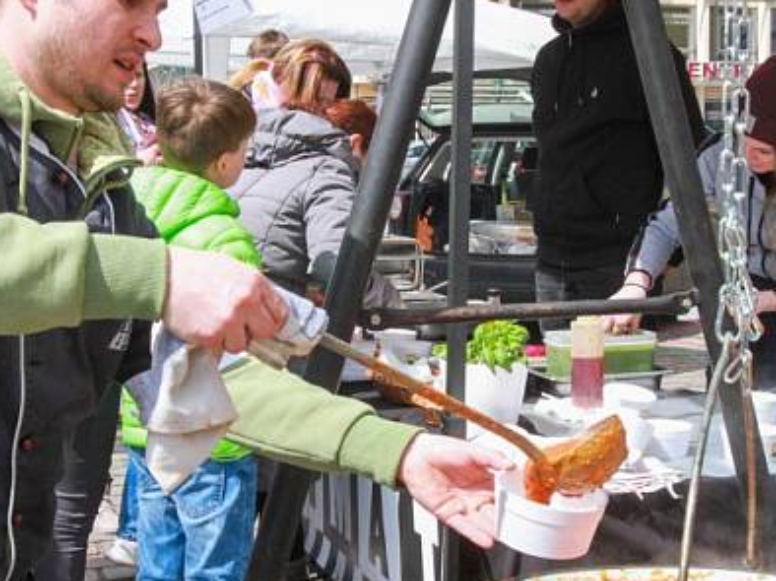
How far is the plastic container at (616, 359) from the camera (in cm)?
376.4
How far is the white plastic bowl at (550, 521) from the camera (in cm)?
169.2
